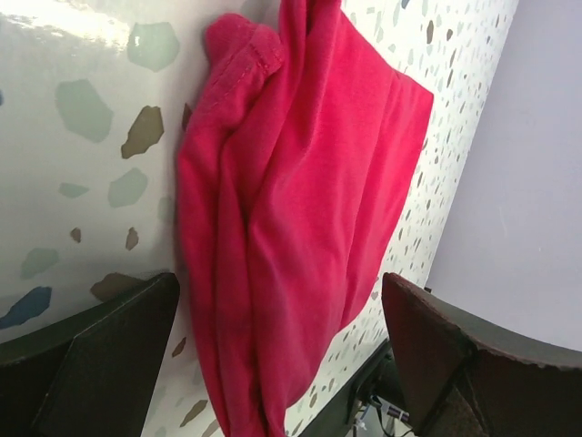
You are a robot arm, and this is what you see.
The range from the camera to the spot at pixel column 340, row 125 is 16.7 centimetres.
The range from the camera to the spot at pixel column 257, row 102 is 13.1 centimetres.
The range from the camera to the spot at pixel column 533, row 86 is 63.4 centimetres.
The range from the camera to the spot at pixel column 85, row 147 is 10.6 centimetres.
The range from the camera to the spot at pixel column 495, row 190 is 69.0 centimetres.
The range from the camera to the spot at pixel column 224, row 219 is 13.7 centimetres.
